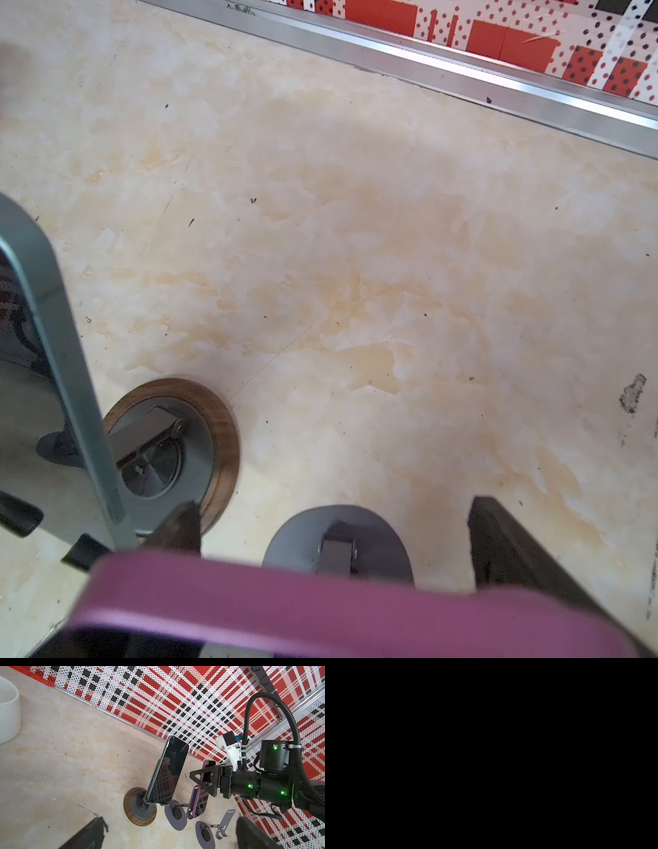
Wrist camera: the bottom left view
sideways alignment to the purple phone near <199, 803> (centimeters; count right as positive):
8.2
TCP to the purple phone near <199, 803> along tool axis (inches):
8.0
